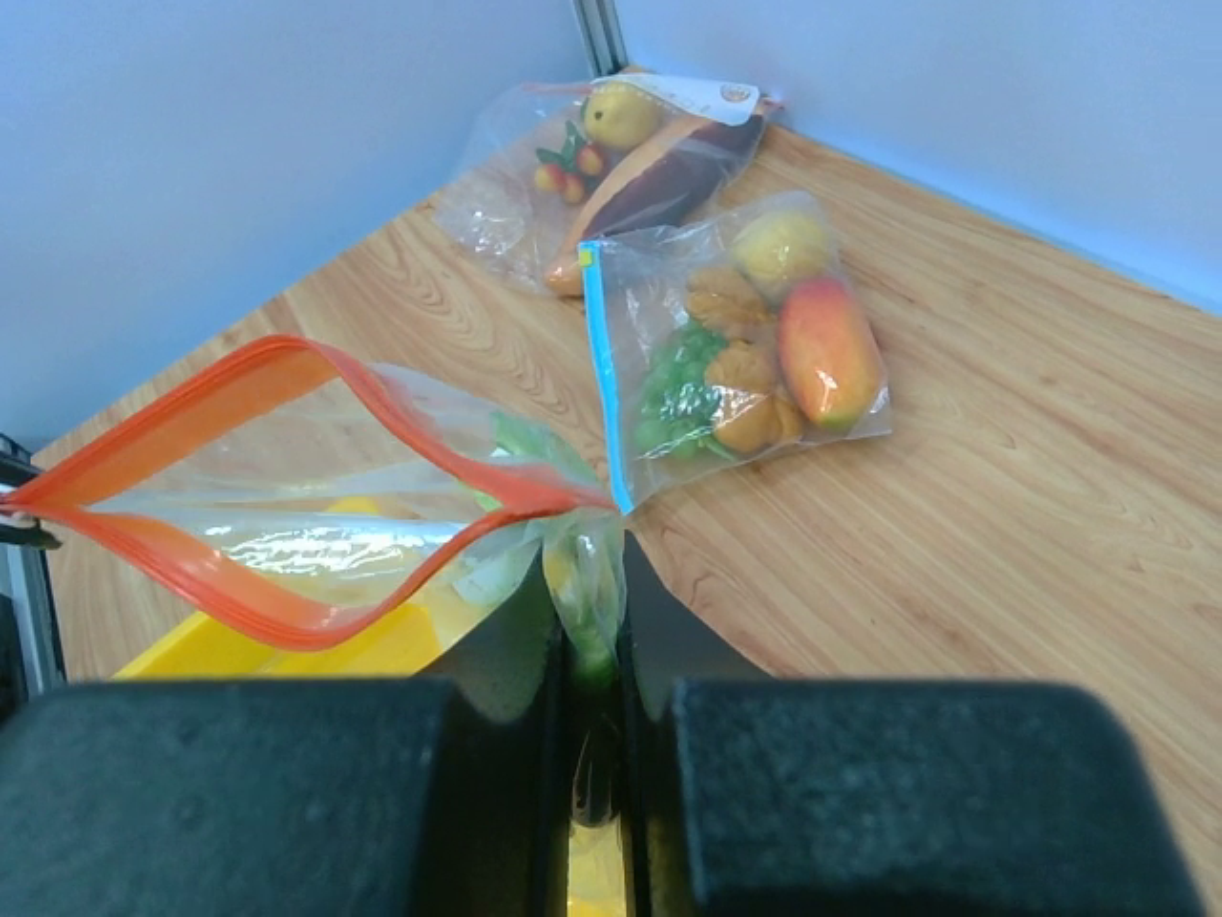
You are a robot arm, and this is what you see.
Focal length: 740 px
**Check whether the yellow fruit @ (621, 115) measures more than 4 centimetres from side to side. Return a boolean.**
True

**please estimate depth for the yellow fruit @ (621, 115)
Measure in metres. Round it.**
Estimated at 0.62 metres.

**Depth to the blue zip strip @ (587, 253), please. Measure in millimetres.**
That's 545 millimetres.

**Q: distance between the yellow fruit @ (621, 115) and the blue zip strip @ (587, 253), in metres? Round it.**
That's roughly 0.16 metres.

